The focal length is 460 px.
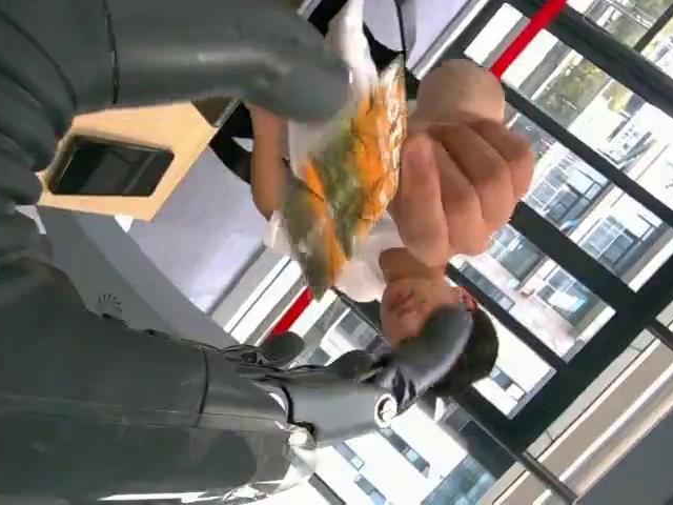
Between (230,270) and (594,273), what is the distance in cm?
245.8

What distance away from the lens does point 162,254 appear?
7.773 ft

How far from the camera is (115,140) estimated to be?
1.824 feet

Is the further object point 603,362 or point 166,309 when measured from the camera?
point 603,362

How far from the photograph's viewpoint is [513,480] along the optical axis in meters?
3.242

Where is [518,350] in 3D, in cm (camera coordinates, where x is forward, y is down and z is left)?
(307.9, 67.7, -125.5)

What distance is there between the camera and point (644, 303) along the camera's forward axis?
2853mm

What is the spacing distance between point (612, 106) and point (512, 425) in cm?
222.7

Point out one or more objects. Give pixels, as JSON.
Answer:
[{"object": "card", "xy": [345, 179]}]

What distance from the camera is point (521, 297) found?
3.067 metres

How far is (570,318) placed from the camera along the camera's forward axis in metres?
2.992

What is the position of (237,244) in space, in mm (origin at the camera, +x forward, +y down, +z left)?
(2982, -51, 644)

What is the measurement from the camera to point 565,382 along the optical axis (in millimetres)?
2965

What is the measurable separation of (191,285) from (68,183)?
7.937ft

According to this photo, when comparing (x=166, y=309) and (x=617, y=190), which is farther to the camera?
(x=617, y=190)

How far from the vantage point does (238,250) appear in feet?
10.061

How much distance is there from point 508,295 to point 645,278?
2.851 feet

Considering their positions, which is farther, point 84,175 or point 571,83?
point 571,83
